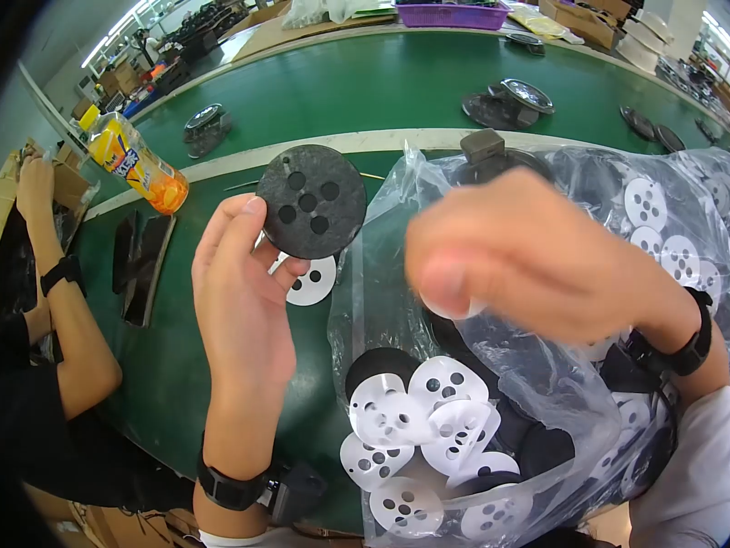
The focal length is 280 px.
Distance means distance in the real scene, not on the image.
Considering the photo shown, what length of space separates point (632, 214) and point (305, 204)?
0.302m

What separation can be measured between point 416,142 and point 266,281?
0.767 ft

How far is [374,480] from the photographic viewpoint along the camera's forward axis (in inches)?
7.04

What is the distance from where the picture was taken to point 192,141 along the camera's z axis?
1.354 ft

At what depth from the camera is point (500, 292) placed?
3.18 inches

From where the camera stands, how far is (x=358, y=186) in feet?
0.475

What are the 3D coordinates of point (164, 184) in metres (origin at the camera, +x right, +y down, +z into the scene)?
(-0.286, -0.121, 0.306)

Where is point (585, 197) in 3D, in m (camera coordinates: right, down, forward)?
(0.203, -0.072, 0.195)

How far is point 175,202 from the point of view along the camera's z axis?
1.098 feet

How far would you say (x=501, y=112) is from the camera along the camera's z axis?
0.299m

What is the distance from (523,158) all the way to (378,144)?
0.166 metres

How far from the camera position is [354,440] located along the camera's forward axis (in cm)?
19.4

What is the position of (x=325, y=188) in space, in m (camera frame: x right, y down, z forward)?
(-0.022, -0.045, 0.145)

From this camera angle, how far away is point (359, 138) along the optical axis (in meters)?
0.318

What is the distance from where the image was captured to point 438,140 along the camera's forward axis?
29.3 cm
